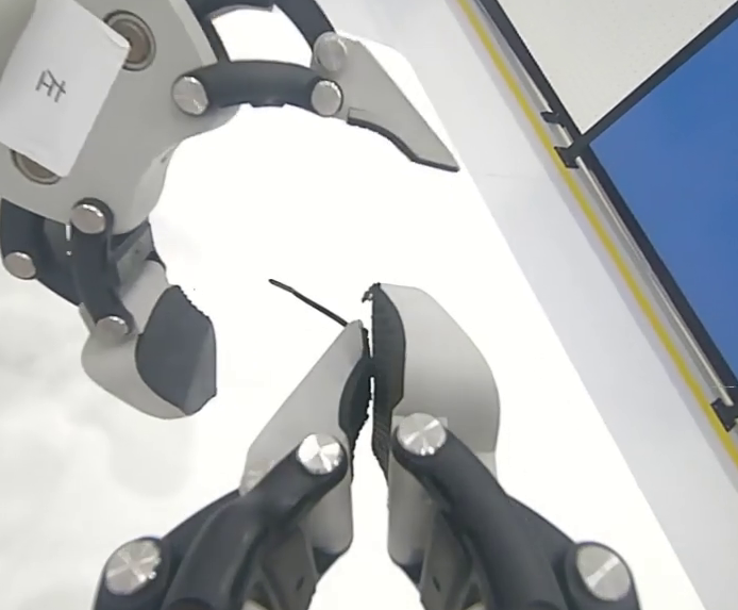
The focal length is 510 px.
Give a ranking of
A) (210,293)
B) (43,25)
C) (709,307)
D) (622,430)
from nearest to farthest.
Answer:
1. (43,25)
2. (210,293)
3. (622,430)
4. (709,307)

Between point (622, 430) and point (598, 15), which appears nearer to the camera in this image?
point (622, 430)

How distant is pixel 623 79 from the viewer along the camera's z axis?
2.06m

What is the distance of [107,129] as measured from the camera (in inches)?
4.84

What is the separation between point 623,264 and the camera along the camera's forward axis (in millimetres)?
2048

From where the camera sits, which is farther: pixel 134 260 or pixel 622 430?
pixel 622 430

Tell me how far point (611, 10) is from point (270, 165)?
2.26 m

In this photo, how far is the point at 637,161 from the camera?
206.8 centimetres

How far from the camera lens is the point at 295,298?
0.37 metres

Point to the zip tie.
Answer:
(311, 303)

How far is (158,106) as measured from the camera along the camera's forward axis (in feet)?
0.40

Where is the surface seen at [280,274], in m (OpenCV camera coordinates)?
(-0.064, -0.024, 0.374)

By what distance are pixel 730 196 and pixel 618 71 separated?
0.70m

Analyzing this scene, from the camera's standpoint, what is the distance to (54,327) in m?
0.27

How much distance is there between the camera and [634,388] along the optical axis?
67.32 inches

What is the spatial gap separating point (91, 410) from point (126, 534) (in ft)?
0.23

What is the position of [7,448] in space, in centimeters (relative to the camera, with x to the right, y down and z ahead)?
(-17.5, 7.0, 23.3)

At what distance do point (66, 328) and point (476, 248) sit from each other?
397 mm
